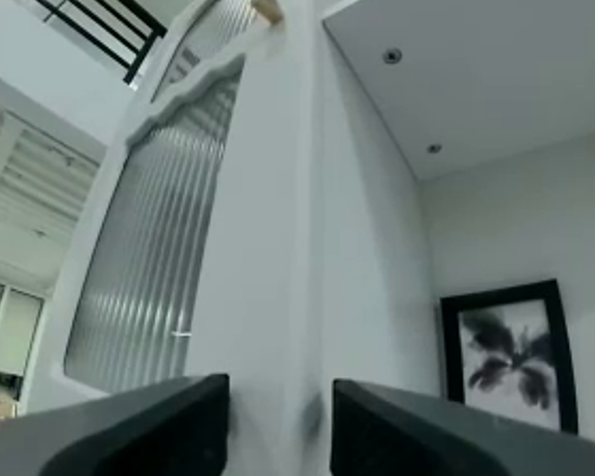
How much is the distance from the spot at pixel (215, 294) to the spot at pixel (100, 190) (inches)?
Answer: 9.9
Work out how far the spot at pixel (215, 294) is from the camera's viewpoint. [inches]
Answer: 5.5
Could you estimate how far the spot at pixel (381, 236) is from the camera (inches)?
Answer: 7.9
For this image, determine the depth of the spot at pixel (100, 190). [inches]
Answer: 12.0
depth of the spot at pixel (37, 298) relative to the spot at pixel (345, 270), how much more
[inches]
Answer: 193.1
